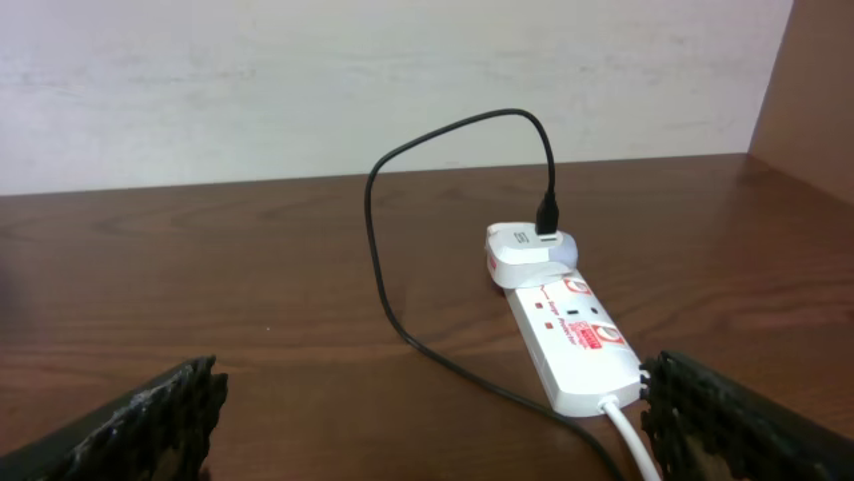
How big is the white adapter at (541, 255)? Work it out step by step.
Physical size ≈ 7.1 cm
Edge pixels: (487, 255), (577, 255)
Apparent size = 577 - 487 = 90 px
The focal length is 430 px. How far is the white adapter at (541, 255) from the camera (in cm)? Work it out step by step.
Distance from the camera = focal length × physical size / apparent size = 430 × 7.1 / 90 = 33.9 cm
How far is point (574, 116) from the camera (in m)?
0.604
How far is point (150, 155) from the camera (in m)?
0.575
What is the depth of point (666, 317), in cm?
34.5
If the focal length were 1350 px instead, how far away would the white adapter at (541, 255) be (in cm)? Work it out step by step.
Distance from the camera = focal length × physical size / apparent size = 1350 × 7.1 / 90 = 106.5 cm
